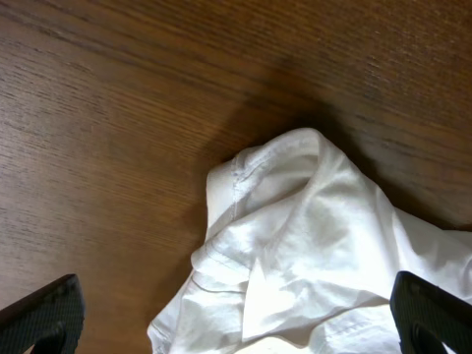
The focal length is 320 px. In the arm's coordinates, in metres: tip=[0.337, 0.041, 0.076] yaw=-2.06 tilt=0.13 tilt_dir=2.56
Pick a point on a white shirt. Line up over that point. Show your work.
White shirt: pixel (303, 254)
Spot straight below the gripper: (241, 160)
Offset right in the picture ≈ 0.034 m
Offset up in the picture ≈ -0.050 m
Picture right, in the arm's axes = (cos(yaw), sin(yaw)) = (cos(-2.06), sin(-2.06)) = (-0.470, -0.883)
Picture up, in the arm's axes = (-sin(yaw), cos(yaw)) = (0.883, -0.470)
Move = offset right * picture right + offset up * picture up = 0.034 * (-0.470, -0.883) + (-0.050) * (0.883, -0.470) = (-0.060, -0.007) m
New position = tip + move = (0.337, 0.041) + (-0.060, -0.007) = (0.277, 0.034) m
Length of the move = sqrt((-0.060)^2 + (-0.007)^2) = 0.060 m
Already lined up (within 0.02 m)? 0.060 >= 0.02, so no
